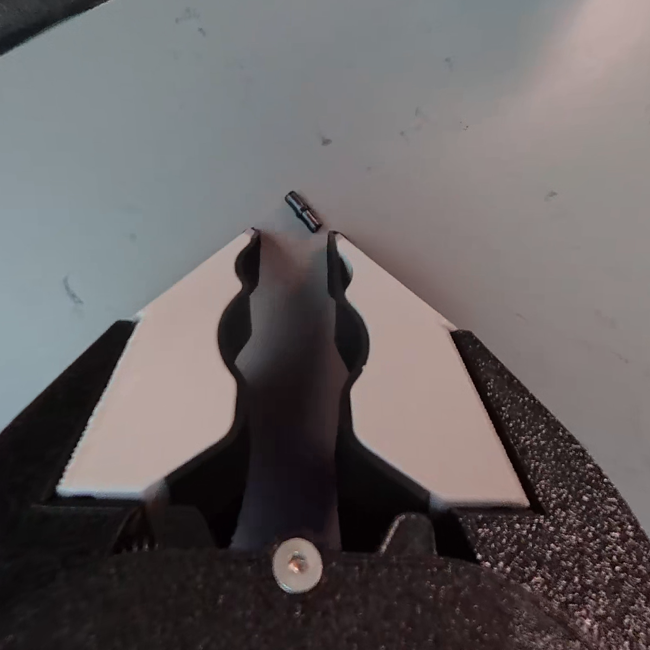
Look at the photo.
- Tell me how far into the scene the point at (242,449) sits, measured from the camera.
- About 7.5 centimetres.
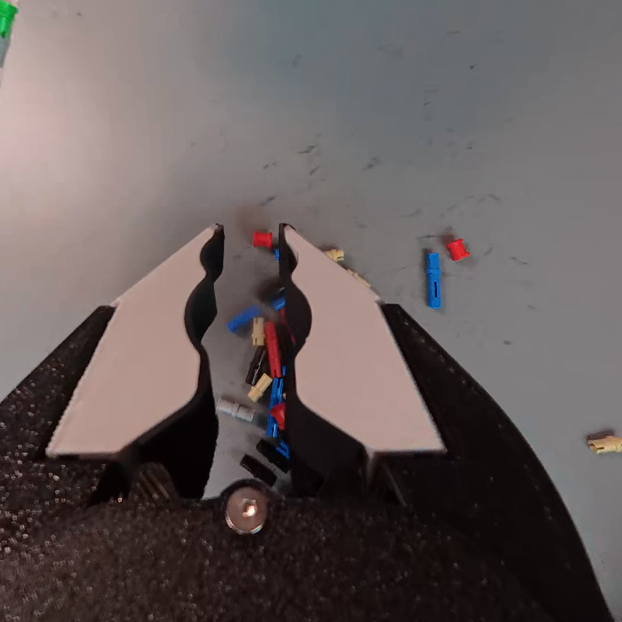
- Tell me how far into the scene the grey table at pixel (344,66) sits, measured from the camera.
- About 16.9 centimetres.
